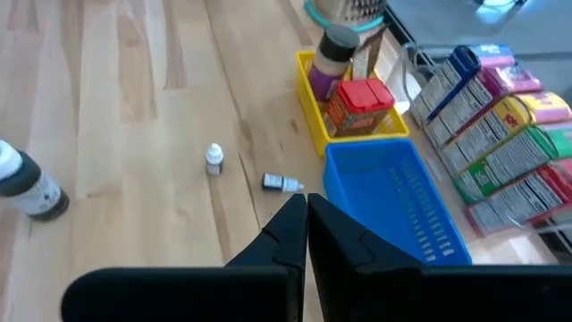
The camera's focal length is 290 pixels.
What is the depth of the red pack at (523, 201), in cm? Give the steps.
Actual size ≈ 4.3 cm
Edges: (516, 181), (531, 222)
Apparent size = √((531 − 516)² + (222 − 181)²) = 44 px
Distance = focal length × actual size ÷ apparent size = 290 × 4.3 ÷ 44 = 28.3 cm
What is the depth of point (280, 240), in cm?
6.9
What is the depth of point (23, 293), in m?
0.241
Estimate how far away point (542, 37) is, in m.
2.606
